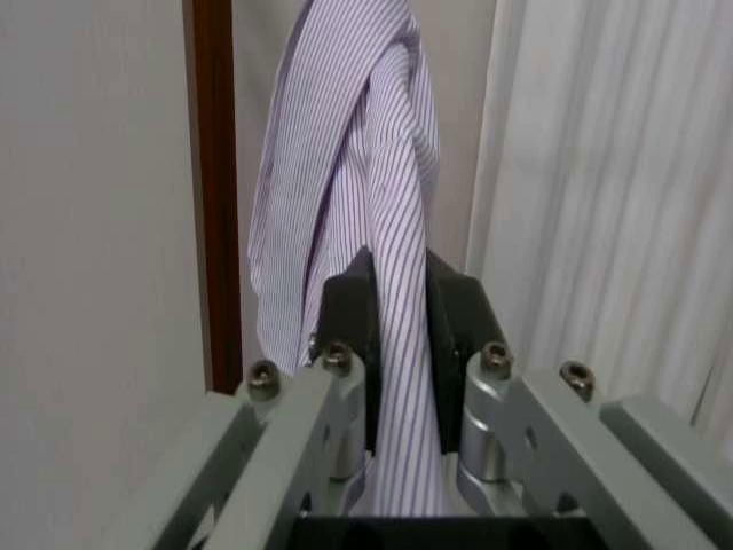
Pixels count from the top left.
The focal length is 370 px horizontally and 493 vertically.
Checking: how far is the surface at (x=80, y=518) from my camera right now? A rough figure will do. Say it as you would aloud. Four hundred forty-two millimetres
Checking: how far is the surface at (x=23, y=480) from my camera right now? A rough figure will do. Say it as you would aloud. Four hundred eleven millimetres
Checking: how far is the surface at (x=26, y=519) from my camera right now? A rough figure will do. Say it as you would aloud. Four hundred nineteen millimetres
